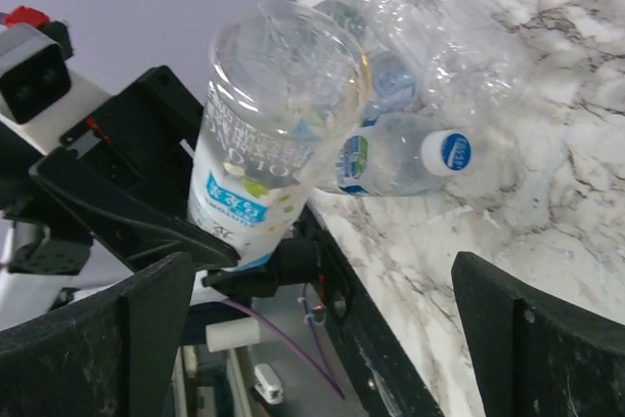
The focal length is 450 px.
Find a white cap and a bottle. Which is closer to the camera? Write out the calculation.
White cap: at (447, 152), depth: about 29.0 cm
Bottle: at (402, 155), depth: about 32.1 cm
Depths: 29.0 < 32.1
Closer to the camera: white cap
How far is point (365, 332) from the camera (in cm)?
50.3
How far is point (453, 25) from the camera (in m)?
0.337
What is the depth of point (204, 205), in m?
0.231
